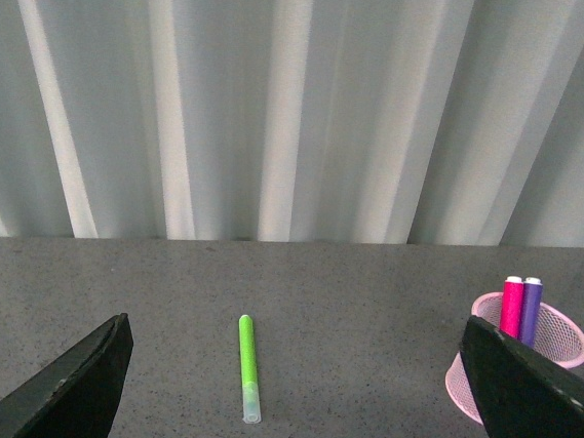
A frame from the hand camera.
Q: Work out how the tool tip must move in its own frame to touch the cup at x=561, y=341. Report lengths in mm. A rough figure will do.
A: Right by 275 millimetres, down by 195 millimetres, forward by 203 millimetres.
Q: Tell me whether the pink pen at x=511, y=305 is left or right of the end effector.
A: Right.
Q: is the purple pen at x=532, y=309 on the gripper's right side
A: Yes.
